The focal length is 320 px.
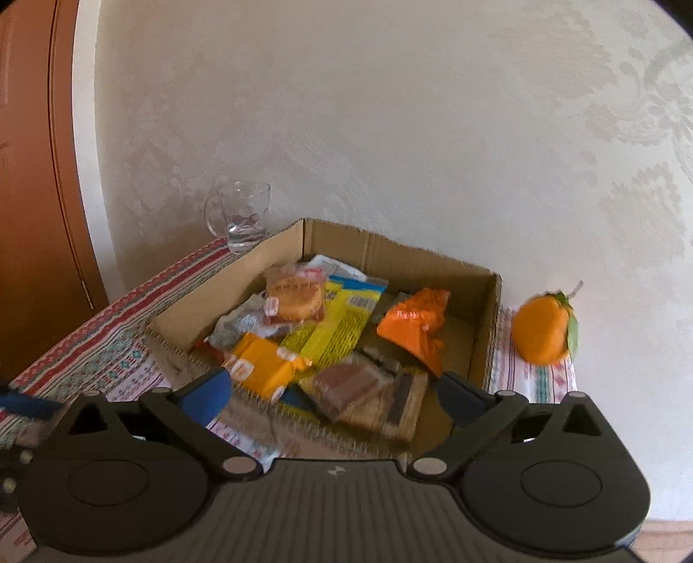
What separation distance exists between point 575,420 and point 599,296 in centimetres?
37.7

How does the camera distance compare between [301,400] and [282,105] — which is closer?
[301,400]

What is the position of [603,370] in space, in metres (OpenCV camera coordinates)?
(0.409, 0.112, 0.355)

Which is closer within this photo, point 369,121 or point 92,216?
point 369,121

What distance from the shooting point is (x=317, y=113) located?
384mm

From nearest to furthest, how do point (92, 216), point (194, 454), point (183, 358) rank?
point (194, 454) → point (183, 358) → point (92, 216)

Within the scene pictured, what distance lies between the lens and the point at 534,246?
34.1 cm

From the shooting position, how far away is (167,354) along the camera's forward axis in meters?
0.22

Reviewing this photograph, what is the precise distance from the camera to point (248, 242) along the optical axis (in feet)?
1.58

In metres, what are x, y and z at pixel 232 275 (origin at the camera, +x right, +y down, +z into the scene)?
(-0.103, -0.022, 0.313)

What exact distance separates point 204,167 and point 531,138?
0.52 meters

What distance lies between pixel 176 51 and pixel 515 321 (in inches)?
27.63

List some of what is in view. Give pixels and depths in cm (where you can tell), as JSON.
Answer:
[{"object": "brown packet", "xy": [360, 390], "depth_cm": 24.1}, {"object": "yellow packet", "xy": [342, 329], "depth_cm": 29.8}, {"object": "leaf", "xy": [572, 335], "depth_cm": 27.9}, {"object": "wooden door", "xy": [39, 217]}, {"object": "orange packet", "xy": [416, 325], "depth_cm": 28.3}, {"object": "round cake packet", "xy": [295, 299], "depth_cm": 30.7}]

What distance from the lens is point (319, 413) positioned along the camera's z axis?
228 millimetres

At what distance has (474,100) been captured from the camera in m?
0.29

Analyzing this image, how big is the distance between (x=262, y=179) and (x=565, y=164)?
42.8cm

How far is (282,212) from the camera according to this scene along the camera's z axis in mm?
491

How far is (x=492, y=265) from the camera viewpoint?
38.0 cm
